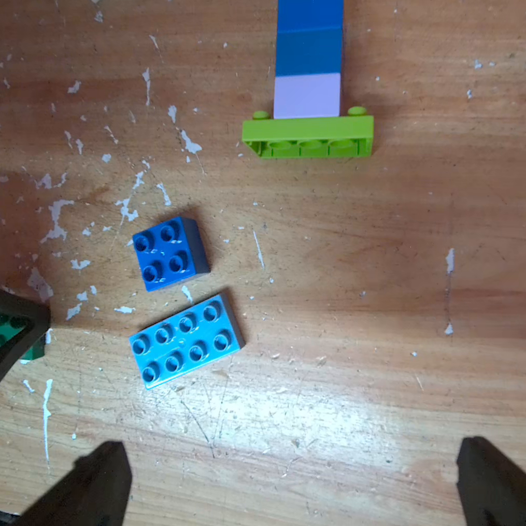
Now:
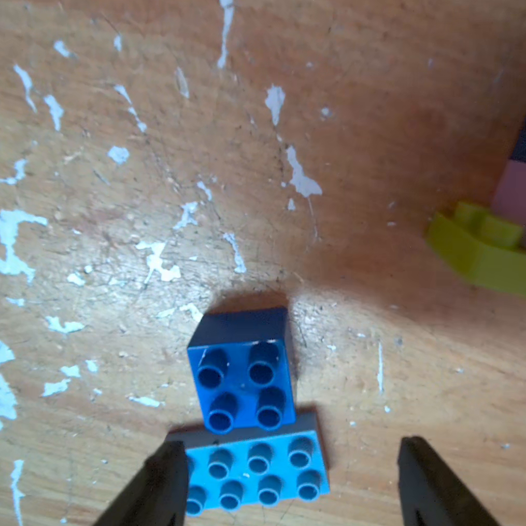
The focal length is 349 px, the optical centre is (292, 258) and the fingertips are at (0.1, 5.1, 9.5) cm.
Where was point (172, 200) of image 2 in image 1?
[131, 173]
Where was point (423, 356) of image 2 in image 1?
[282, 233]
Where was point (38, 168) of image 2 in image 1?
[71, 174]
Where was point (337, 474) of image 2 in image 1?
[252, 347]
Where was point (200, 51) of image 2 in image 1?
[138, 101]
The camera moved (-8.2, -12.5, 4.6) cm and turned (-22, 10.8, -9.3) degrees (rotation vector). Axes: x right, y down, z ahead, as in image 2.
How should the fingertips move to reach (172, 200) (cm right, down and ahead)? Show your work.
Match in image 1: (131, 173)
Lens distortion: small
Without the rotation = (131, 173) rotated by (22, -10.8, 9.3) degrees = (27, -62)
Shift in y = -62 − 200 = -262 px
Pixels from centre = -62 − 258 = -320 px
Depth = (focal length × move down − pixels from centre × move ahead) / shift = (349 × (-12.5) − (-320) × 4.6) / (-262) = (-4362.5 − (-1472)) / (-262) = -2890.5 / (-262) = 11.0 cm
Right of the camera = (x − centre x) × depth / focal length = (172 − 292) × 11.0 / 349 = -3.8 cm
Down from the camera = (y − centre y) × depth / focal length = (200 − 258) × 11.0 / 349 = -1.8 cm
Offset = (right, down, depth) − fingertips = (-3.8, -1.8, 11.0) − (0.1, 5.1, 9.5) = (-3.9, -6.9, 1.5) cm
If I closed now, would that point be between the fingertips? no
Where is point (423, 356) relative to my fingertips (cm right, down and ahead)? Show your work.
Match in image 1: (282, 233)
Lens distortion: small
Without the rotation = (282, 233) rotated by (22, -10.8, 9.3) degrees = (226, 77)
Shift in y = 77 − 356 = -279 px
Pixels from centre = 77 − 258 = -181 px
Depth = (focal length × move down − pixels from centre × move ahead) / shift = (349 × (-12.5) − (-181) × 4.6) / (-279) = (-4362.5 − (-832.6)) / (-279) = -3529.9 / (-279) = 12.7 cm
Right of the camera ≈ 4.8 cm
Down from the camera ≈ 3.3 cm
Offset = (right, down, depth) − fingertips = (4.8, 3.3, 12.7) − (0.1, 5.1, 9.5) = (4.7, -1.8, 3.2) cm
If I closed now, would that point be between the fingertips? no
